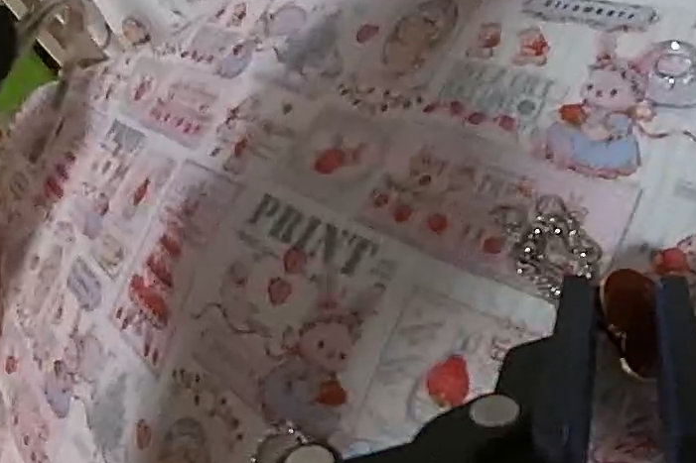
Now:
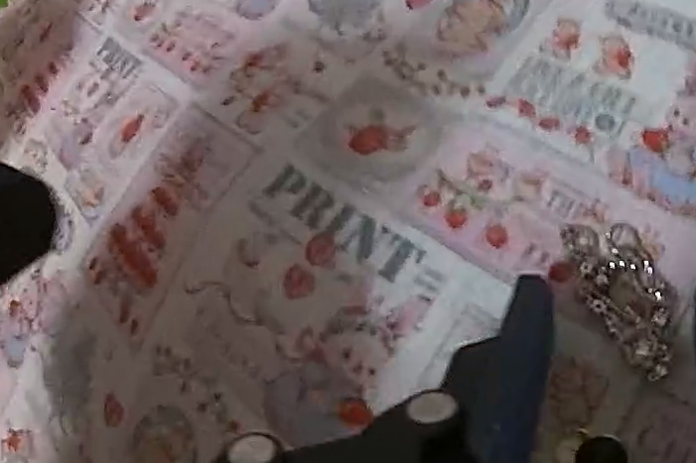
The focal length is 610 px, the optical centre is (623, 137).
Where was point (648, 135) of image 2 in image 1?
[566, 111]
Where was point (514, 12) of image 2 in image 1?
[446, 26]
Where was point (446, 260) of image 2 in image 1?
[396, 250]
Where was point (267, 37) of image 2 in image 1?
[243, 91]
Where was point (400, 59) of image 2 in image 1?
[353, 88]
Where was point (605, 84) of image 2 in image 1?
[524, 74]
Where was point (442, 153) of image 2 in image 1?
[389, 159]
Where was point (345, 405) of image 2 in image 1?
[322, 389]
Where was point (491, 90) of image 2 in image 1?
[427, 98]
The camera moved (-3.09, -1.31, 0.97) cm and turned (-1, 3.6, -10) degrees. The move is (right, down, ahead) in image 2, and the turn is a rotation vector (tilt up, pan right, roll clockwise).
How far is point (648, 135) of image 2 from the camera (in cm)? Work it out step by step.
Match in image 1: (566, 111)
Lens distortion: small
Corrected for the turn = (566, 111) rotated by (1, -3.6, 10) degrees = (534, 87)
Disparity in x = 534 - 648 = -114 px
Pixels from centre = 534 - 623 = -89 px
Depth = (focal length * move right - pixels from centre * move ahead) / disparity = (610 * (-3.09) - (-89) * 0.97) / (-114) = (-1884.9 - (-86.33)) / (-114) = -1798.57 / (-114) = 15.8 cm
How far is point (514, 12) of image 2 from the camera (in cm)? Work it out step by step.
Match in image 1: (446, 26)
Lens distortion: too large to triangulate
Estimated depth ≈ 18.3 cm
